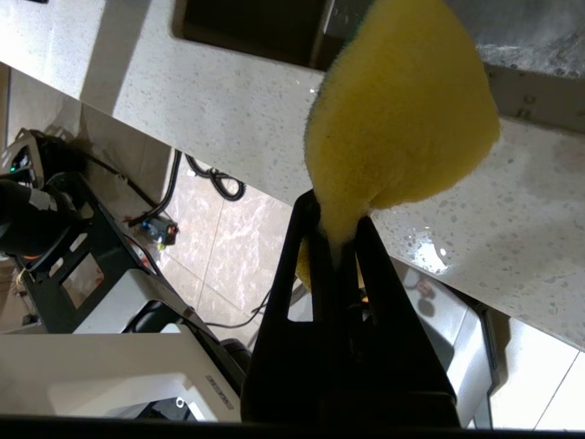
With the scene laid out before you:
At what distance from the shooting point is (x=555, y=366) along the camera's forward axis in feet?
3.12

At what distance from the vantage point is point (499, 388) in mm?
1020

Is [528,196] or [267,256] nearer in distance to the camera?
[528,196]

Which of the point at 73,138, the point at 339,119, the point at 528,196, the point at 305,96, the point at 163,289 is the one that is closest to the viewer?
the point at 339,119

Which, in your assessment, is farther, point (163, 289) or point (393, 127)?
point (163, 289)

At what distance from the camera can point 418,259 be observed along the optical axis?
0.26m

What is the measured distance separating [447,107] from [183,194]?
5.546ft

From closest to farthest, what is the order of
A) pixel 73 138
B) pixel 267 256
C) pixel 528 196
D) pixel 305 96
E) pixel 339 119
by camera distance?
pixel 339 119 → pixel 528 196 → pixel 305 96 → pixel 267 256 → pixel 73 138

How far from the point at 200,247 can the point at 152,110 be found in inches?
50.90

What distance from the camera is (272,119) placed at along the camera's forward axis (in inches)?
13.09

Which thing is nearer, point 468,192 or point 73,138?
point 468,192

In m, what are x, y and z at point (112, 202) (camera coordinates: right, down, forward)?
(-0.947, -0.090, 2.055)

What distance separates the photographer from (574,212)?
0.20 m

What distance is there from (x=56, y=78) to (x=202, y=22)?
0.27 metres

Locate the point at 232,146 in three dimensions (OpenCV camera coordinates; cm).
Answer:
(-5.6, -6.7, 36.1)

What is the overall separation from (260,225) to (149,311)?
1038 millimetres

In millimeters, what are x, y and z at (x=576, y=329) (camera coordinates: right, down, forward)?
(148, 57, 203)

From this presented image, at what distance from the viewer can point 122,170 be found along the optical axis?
2.00m

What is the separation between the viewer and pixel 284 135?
0.32 m

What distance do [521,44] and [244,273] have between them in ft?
4.22

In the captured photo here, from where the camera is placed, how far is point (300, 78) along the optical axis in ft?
1.03

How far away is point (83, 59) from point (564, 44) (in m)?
0.55

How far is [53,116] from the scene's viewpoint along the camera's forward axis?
241.2cm
